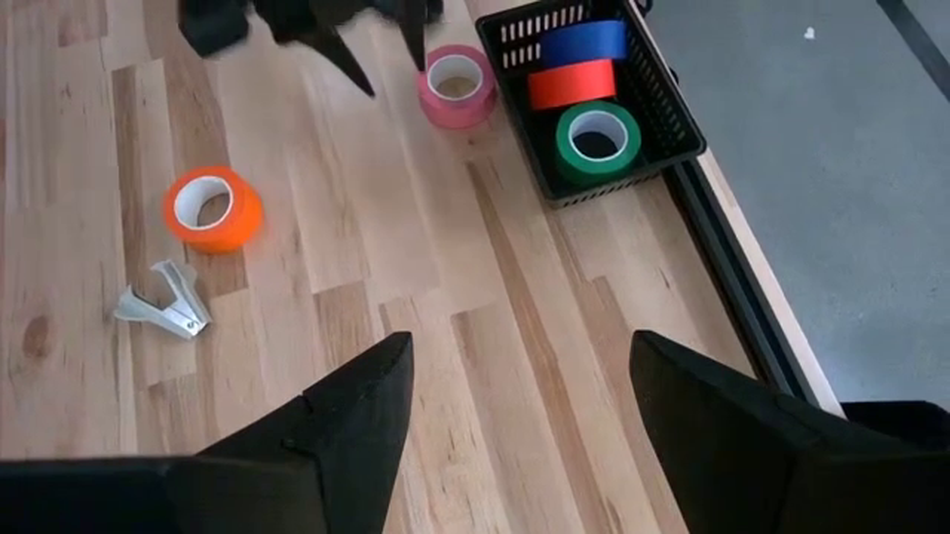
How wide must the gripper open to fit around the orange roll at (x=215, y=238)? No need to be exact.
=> 6 cm.
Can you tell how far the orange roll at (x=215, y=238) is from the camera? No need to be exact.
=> 34 cm.
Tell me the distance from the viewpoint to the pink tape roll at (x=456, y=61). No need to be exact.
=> 38 cm.
